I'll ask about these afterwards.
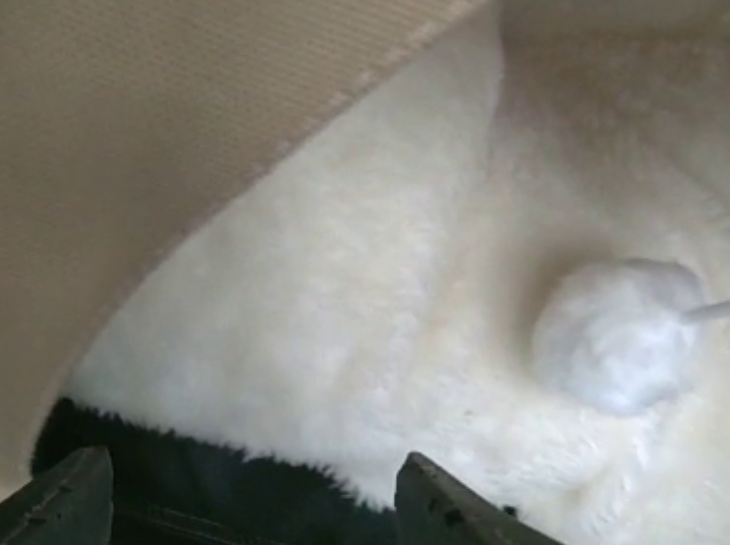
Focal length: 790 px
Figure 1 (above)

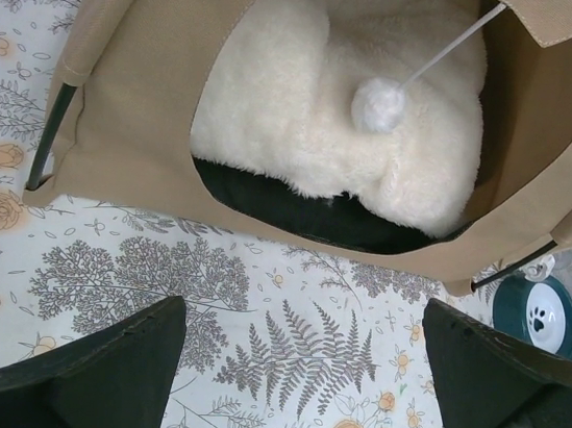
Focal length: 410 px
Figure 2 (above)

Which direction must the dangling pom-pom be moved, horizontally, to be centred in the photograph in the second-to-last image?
Left.
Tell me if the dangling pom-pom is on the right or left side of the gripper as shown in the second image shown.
Right.
